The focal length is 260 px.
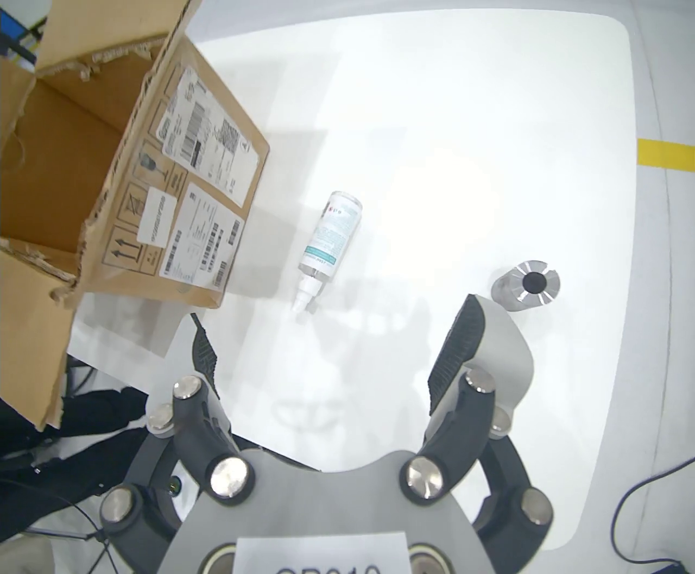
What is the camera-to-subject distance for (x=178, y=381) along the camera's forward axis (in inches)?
3.26

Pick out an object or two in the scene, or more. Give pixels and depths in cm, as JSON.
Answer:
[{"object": "small metal cylinder", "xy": [525, 285], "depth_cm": 21.0}, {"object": "white spray bottle", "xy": [328, 238], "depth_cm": 27.8}]

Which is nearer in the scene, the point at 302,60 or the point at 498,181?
the point at 498,181

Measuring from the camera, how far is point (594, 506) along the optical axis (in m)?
0.21

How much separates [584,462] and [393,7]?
57.9 cm

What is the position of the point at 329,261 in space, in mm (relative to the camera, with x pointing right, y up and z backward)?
(-13, 24, -282)

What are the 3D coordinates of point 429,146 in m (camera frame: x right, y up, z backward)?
(0.103, 0.161, -0.299)

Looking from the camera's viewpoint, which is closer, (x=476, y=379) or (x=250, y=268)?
(x=476, y=379)

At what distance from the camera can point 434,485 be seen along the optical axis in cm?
5.5

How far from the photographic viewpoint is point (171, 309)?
1.200 ft

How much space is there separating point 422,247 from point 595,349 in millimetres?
187

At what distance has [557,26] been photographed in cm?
27.6

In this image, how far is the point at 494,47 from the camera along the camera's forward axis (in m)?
0.29

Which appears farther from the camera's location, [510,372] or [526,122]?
[526,122]

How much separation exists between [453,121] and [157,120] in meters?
0.30

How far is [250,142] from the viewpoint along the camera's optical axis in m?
0.32

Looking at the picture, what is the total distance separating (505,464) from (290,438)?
27.4 centimetres

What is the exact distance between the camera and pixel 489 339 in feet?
0.25
